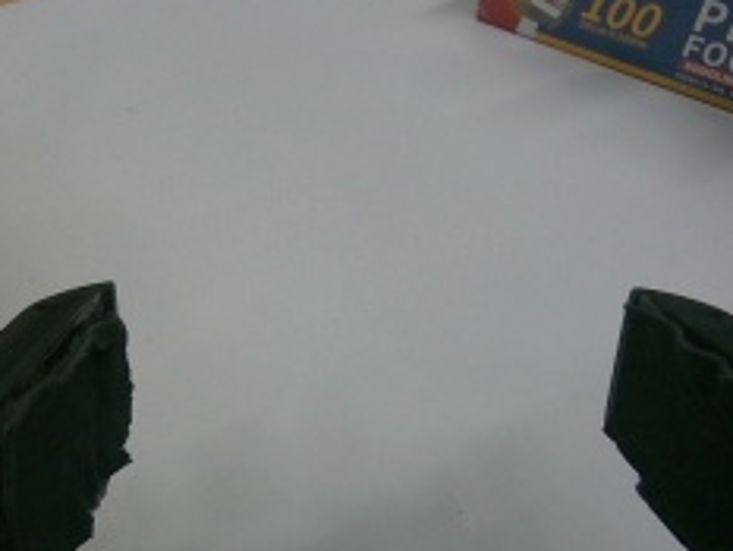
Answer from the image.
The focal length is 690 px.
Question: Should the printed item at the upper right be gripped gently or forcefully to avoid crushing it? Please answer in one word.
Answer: Gently

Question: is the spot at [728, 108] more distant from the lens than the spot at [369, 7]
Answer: No.

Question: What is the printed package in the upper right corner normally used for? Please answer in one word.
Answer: Packaging

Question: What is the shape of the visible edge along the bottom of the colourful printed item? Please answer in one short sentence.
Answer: The edge is straight.

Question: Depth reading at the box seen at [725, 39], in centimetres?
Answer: 31.2 cm.

